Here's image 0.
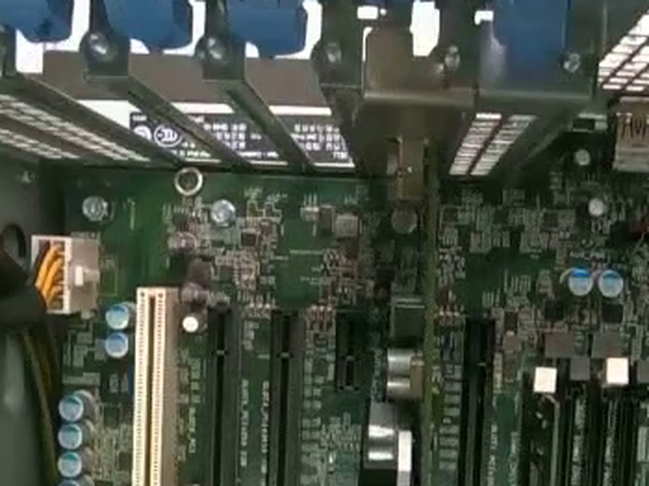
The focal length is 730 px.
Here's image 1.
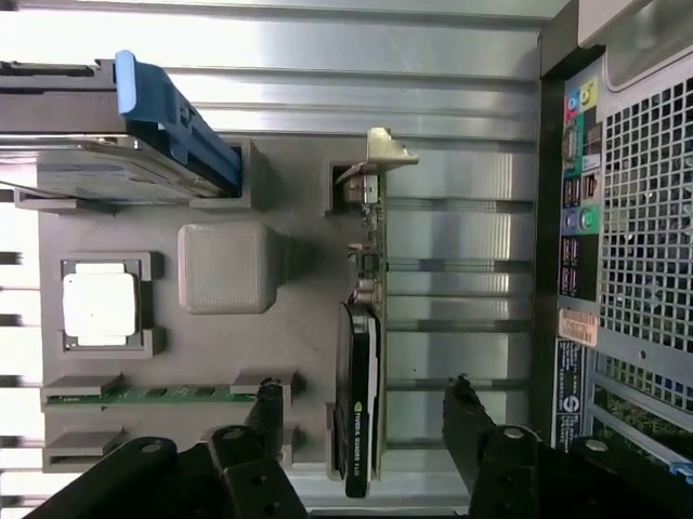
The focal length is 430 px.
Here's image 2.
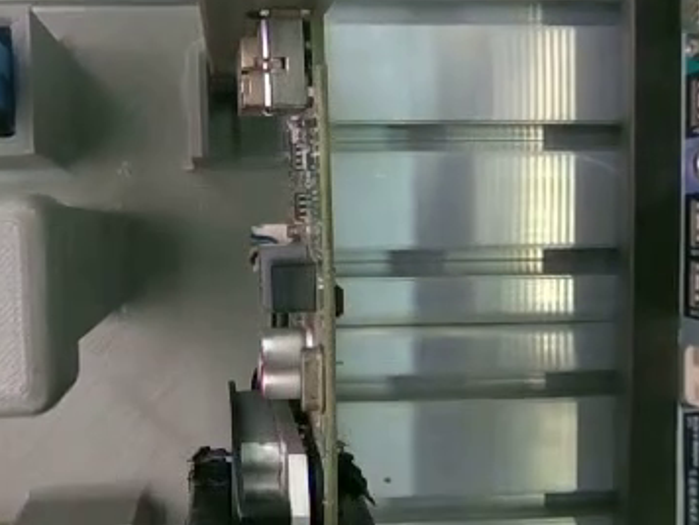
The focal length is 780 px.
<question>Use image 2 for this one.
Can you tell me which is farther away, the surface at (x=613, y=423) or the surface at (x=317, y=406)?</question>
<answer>It would be the surface at (x=613, y=423).</answer>
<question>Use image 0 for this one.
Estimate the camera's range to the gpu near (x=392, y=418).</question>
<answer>16.2 centimetres.</answer>
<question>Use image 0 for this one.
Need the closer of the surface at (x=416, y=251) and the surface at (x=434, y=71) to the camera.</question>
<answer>It's the surface at (x=434, y=71).</answer>
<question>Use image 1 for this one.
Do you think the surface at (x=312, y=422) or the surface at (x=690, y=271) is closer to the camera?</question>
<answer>Should be the surface at (x=690, y=271).</answer>
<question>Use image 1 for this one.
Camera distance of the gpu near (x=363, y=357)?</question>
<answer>Depth: 19.7 centimetres.</answer>
